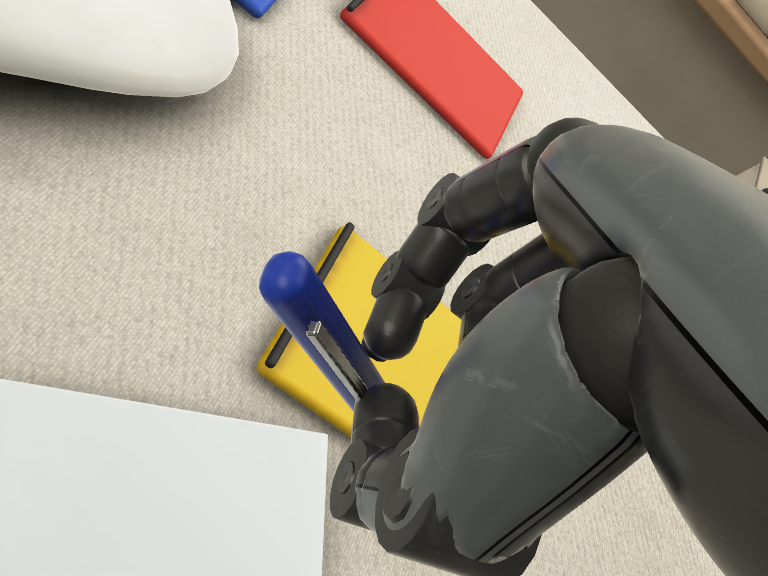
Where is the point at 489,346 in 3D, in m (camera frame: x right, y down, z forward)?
(0.016, 0.009, 0.093)

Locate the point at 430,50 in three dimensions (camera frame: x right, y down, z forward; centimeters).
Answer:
(5.6, -28.8, 75.3)

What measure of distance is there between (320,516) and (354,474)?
30.0cm

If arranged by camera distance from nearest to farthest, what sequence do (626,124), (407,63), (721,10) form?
(407,63) → (626,124) → (721,10)

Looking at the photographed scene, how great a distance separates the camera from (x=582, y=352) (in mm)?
84

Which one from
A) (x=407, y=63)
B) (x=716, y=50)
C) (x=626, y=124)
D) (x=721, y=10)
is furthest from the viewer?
(x=716, y=50)

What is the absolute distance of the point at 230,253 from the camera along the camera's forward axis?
0.497 m

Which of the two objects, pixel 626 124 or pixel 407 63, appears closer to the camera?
pixel 407 63

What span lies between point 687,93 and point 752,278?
1.579m

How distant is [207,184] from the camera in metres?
0.511

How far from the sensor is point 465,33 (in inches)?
32.14

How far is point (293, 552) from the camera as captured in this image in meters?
0.396

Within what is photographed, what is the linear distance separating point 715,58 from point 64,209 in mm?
1397

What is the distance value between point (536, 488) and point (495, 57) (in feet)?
2.823

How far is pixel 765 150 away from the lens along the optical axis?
4.798 feet

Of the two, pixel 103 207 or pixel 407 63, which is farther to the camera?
pixel 407 63

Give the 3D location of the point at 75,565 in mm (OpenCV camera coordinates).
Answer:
(-163, 146, 327)

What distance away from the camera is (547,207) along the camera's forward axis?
11.2cm

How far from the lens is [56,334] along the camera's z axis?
400 mm

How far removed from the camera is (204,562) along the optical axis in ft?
1.193

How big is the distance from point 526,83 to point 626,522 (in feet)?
1.937

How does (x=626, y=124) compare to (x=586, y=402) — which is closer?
(x=586, y=402)

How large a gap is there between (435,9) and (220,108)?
381 mm
